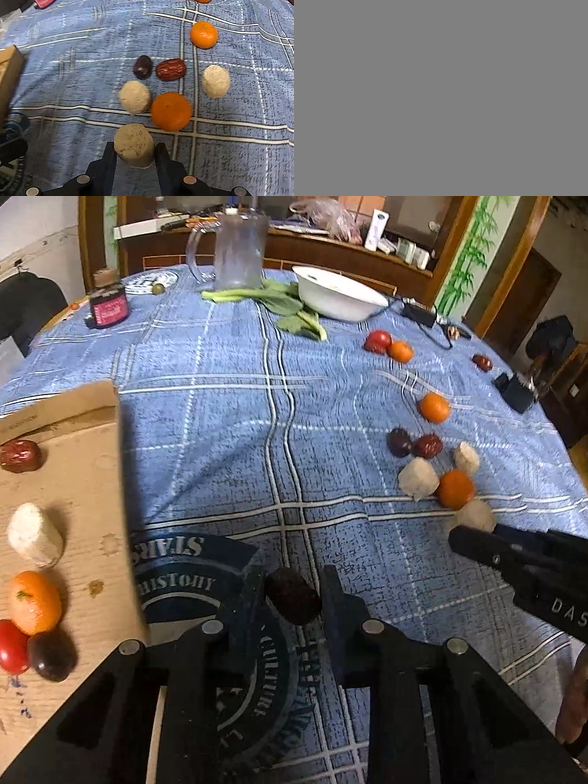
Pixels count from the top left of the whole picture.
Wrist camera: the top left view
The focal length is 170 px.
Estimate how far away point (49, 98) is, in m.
0.199
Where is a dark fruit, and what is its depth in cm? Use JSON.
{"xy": [143, 70], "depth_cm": 17.1}
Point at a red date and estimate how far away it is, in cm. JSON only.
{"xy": [171, 69], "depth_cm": 16.0}
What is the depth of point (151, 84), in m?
0.175
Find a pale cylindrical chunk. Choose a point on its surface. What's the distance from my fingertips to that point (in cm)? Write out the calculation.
Where the fingertips would meet: at (135, 149), depth ~ 12.9 cm
Pale cylindrical chunk: at (134, 148), depth ~ 10.5 cm
Forward = object depth - fingertip depth = 10.5 - 12.9 = -2.4 cm
Right of the fingertips ~ -0.1 cm
Down from the fingertips ~ -0.7 cm
Total distance = sqrt(forward**2 + right**2 + down**2) = sqrt((-2.4)**2 + (-0.1)**2 + (-0.7)**2) = 2.5 cm
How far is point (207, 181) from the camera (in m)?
0.117
